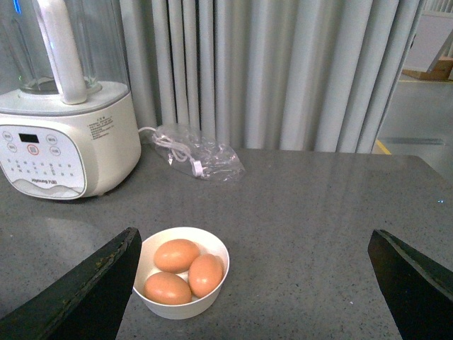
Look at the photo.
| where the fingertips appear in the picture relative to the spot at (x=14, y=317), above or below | above |
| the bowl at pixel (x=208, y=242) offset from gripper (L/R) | left by 3.3 centimeters |
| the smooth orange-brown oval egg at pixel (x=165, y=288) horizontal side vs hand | left |
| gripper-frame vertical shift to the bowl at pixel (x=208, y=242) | down by 19.9 centimeters |
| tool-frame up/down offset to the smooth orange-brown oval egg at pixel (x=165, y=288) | down by 19.4 centimeters |
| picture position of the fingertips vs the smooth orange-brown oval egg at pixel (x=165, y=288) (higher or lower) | higher |
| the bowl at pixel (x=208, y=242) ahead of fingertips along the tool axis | 20.4 centimeters |
